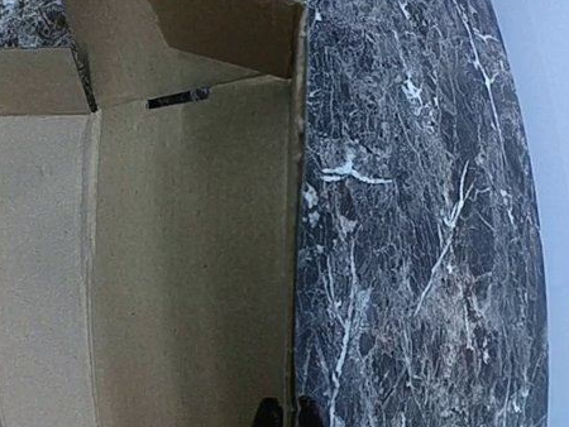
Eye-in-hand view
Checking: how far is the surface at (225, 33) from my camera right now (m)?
0.131 meters
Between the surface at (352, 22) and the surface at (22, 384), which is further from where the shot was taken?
the surface at (352, 22)
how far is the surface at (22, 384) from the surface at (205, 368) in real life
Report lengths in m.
0.087 meters
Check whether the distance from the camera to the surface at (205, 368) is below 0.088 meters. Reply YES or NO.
NO
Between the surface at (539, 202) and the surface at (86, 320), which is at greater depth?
the surface at (539, 202)
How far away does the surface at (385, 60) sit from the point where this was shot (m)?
0.349 meters
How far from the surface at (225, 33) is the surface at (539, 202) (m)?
0.522 meters
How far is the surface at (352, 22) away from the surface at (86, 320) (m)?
0.297 meters
